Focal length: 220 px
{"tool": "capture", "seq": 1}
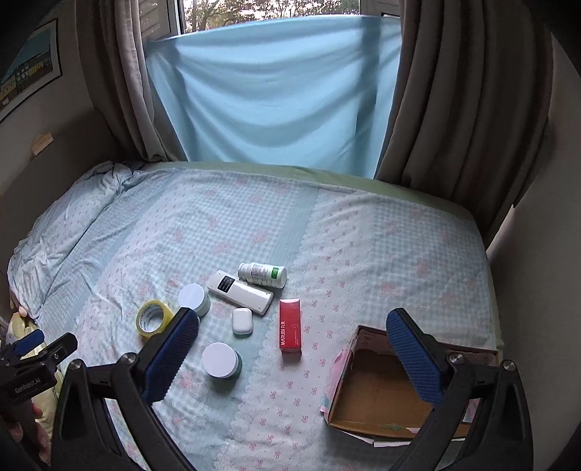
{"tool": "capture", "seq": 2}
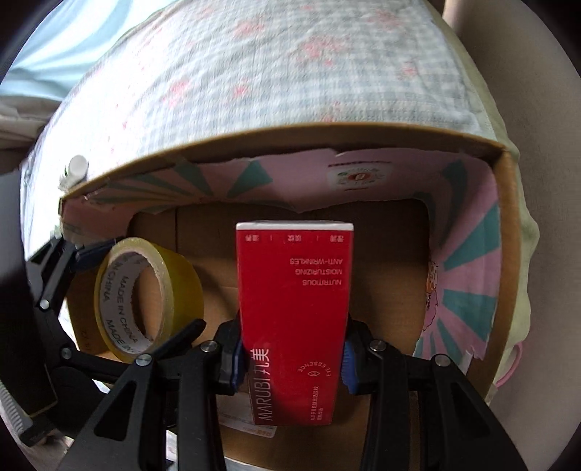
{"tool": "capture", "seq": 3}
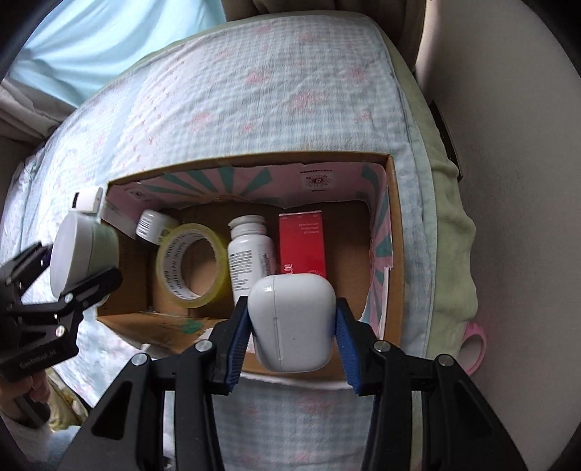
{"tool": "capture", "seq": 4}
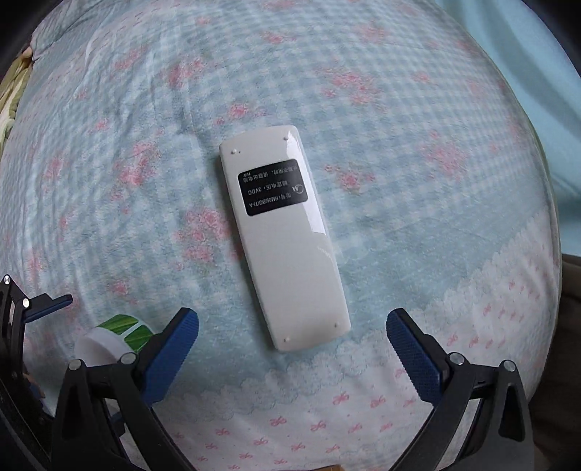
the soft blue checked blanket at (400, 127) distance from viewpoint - 14.5 cm
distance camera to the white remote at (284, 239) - 13.5 cm
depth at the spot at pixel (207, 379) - 15.0 cm
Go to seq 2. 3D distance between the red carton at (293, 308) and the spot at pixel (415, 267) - 9.1 cm
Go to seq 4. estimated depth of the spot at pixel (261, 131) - 13.3 cm
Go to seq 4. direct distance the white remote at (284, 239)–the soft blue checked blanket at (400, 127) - 13.0 cm
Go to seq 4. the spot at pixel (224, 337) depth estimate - 14.9 cm
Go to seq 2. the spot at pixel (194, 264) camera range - 17.3 cm
